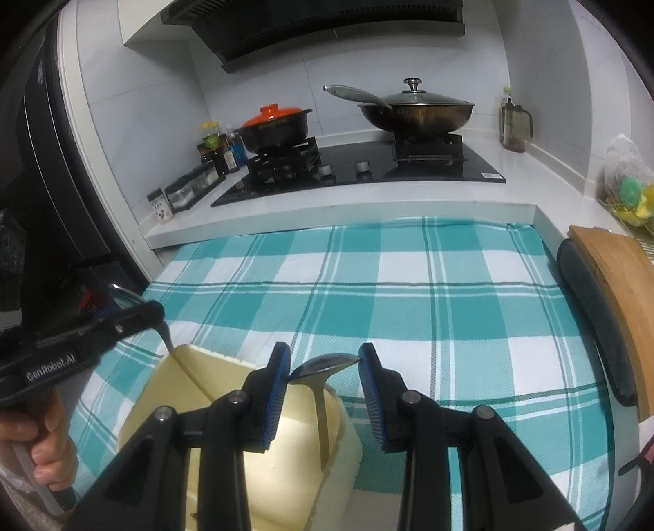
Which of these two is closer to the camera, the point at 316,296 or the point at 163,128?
the point at 316,296

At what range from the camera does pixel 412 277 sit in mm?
350

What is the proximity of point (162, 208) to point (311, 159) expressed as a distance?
0.49 meters

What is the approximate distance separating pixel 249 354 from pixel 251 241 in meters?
0.29

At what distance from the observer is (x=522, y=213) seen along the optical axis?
1.155ft

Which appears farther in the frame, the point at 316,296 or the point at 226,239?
the point at 226,239

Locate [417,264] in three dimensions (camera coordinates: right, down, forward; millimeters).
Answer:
(145, -29, 369)

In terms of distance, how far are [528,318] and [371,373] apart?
29.1 centimetres

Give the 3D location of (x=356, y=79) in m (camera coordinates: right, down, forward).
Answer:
(0.121, -0.737, 0.684)

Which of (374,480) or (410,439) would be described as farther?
(374,480)

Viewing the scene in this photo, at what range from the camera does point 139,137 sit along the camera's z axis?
555 millimetres

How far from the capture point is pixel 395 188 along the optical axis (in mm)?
462

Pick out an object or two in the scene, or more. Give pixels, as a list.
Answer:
- wooden board [612,286]

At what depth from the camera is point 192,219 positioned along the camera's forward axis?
2.008 feet

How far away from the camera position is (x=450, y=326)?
274 mm

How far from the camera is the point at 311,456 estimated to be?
7.93 inches

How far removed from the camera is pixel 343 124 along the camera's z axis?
0.83 m

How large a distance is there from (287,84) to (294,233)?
704 mm
